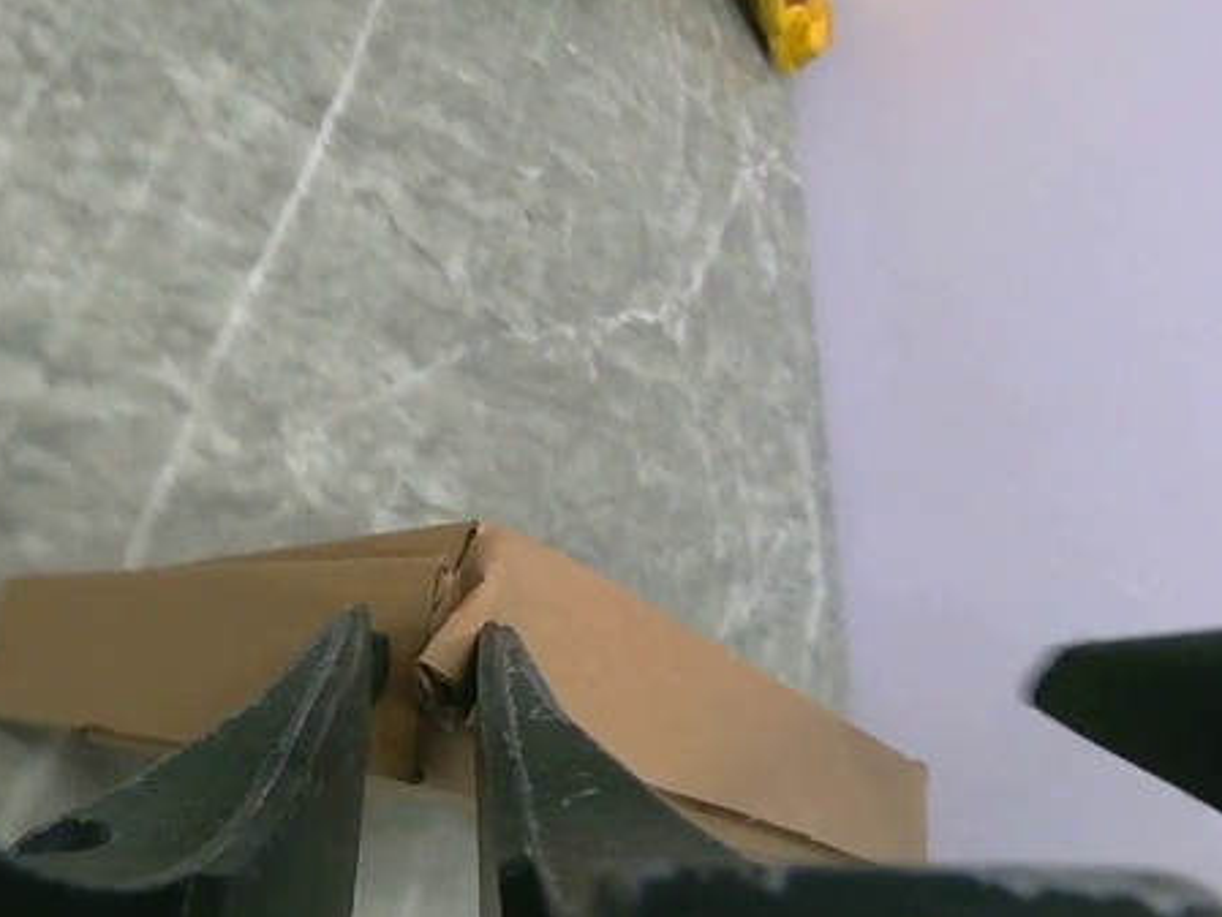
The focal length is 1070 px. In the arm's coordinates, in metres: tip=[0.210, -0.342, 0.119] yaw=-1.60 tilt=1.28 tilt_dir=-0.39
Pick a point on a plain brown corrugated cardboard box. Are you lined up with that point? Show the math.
Plain brown corrugated cardboard box: pixel (151, 651)
Where the gripper would land if it went straight down: (232, 664)
Gap right in the picture ≈ -0.003 m
Gap up in the picture ≈ 0.003 m
Picture right, in the arm's axes = (cos(yaw), sin(yaw)) = (cos(-1.60), sin(-1.60)) = (-0.029, -1.000)
Picture up, in the arm's axes = (-sin(yaw), cos(yaw)) = (1.000, -0.029)
Move = gap right * picture right + gap up * picture up = -0.003 * (-0.029, -1.000) + 0.003 * (1.000, -0.029) = (0.003, 0.003) m
Target = tip + move = (0.210, -0.342) + (0.003, 0.003) = (0.213, -0.339) m
Length of the move = sqrt(0.003^2 + 0.003^2) = 0.004 m
Lined up (within 0.02 m)? 0.004 < 0.02, so yes
